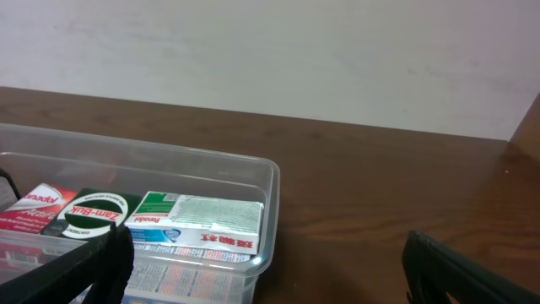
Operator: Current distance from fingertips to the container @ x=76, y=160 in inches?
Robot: 11.4
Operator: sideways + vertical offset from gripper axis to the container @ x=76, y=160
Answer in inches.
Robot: 8.3 to the left and 2.4 down
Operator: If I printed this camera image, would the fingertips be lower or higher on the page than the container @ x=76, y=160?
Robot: lower
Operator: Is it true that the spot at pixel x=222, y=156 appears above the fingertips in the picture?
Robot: yes
